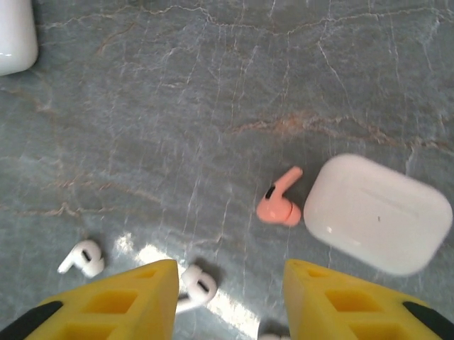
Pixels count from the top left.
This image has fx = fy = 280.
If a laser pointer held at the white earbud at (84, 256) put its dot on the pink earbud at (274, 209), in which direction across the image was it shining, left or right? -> right
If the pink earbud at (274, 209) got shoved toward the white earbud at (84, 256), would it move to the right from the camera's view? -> no
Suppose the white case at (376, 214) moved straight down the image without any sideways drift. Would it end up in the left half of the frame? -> no
